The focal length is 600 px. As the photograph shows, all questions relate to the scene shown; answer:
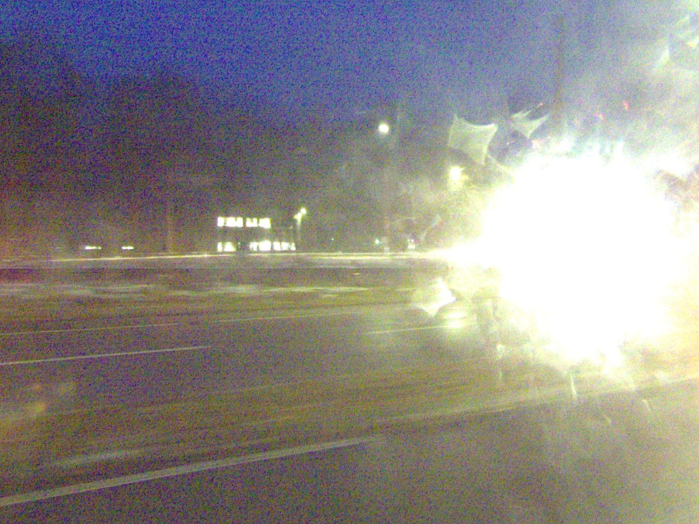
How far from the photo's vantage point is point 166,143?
160 feet

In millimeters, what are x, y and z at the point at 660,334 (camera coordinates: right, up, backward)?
(4877, -1097, -9594)

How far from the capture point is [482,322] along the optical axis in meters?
11.7

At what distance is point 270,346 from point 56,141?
40285 mm

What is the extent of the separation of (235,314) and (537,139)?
3517cm

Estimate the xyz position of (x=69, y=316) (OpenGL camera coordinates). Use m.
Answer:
(-5.31, -0.98, -11.20)

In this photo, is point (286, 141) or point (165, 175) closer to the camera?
point (165, 175)

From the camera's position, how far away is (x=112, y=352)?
830cm

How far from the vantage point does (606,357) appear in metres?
7.73

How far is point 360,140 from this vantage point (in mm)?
65124

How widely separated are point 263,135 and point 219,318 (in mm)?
54895

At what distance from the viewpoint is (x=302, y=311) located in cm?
1386

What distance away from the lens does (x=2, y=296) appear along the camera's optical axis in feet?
38.9

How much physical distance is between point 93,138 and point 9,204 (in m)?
18.6

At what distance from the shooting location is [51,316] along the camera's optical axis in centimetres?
1103

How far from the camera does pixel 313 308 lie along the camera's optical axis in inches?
563

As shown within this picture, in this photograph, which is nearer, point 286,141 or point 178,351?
point 178,351

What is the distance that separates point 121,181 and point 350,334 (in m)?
40.7

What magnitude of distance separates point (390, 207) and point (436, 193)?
272 centimetres

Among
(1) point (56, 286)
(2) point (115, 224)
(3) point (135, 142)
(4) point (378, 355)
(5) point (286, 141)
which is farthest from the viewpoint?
(5) point (286, 141)

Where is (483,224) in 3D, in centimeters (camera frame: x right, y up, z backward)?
(1596, 429, -7176)

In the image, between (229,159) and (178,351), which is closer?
(178,351)

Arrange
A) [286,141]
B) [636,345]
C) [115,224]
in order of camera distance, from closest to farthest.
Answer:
[636,345] → [115,224] → [286,141]
